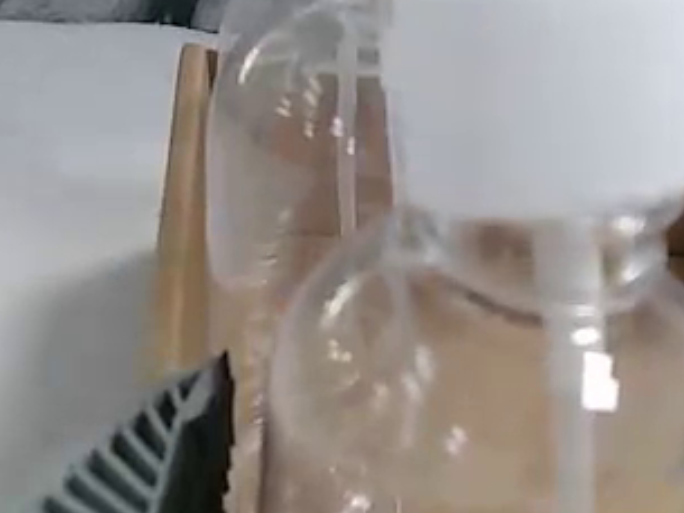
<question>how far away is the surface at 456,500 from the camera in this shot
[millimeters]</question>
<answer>98</answer>
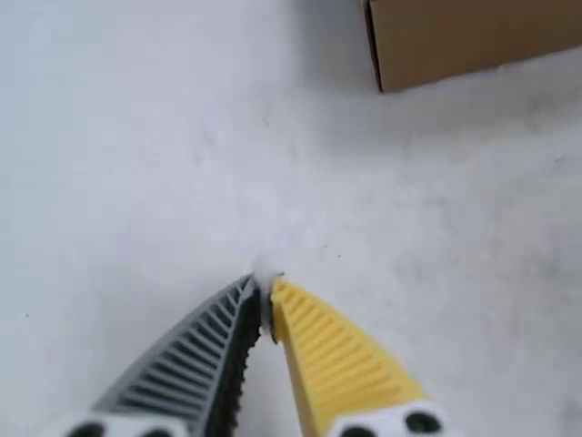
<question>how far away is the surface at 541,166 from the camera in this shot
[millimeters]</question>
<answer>160</answer>
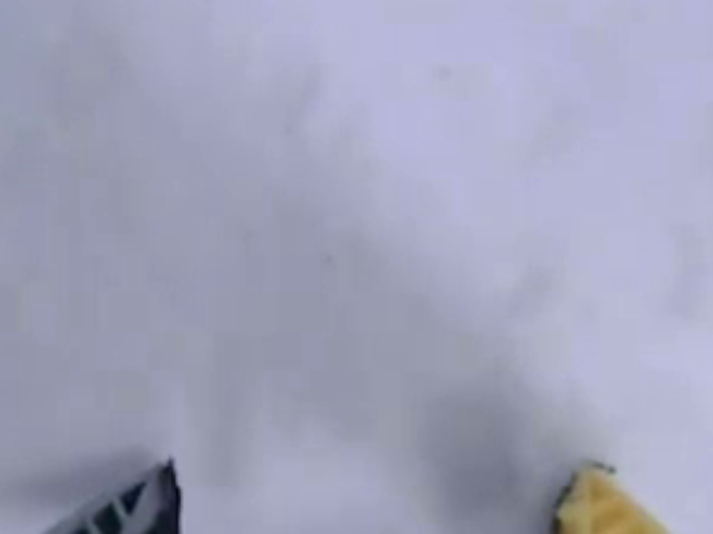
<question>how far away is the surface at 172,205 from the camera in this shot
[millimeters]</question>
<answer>116</answer>
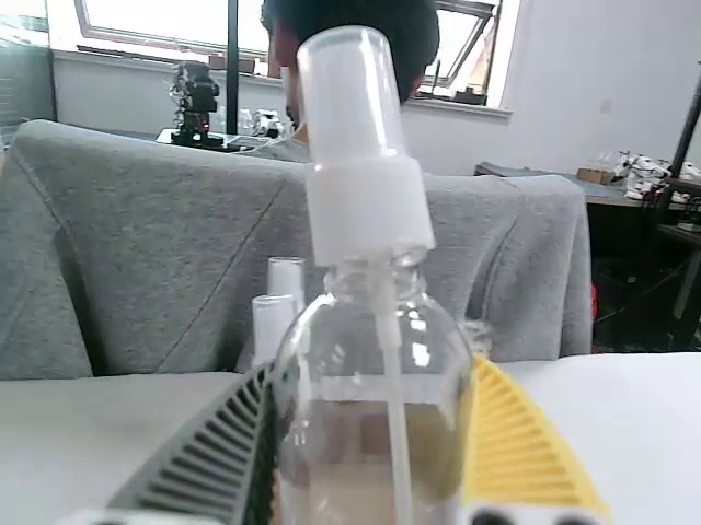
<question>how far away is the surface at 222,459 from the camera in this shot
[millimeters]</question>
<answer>87</answer>
